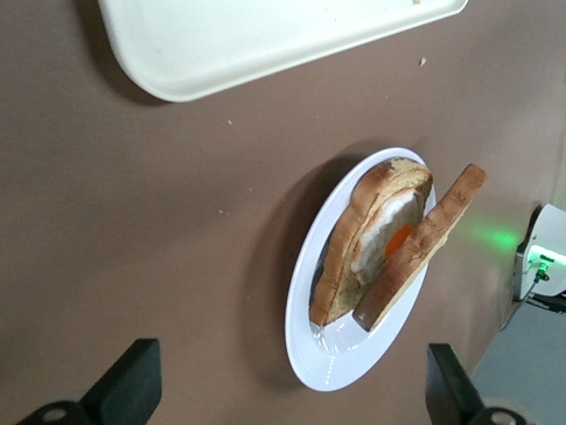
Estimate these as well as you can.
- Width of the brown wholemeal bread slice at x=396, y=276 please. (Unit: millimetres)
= 22
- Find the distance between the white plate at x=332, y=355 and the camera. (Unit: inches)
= 15.5
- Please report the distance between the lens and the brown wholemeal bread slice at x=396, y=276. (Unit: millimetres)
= 315
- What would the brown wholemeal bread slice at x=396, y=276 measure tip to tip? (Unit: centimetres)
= 16.1
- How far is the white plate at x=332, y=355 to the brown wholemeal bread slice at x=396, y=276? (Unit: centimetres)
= 12.3
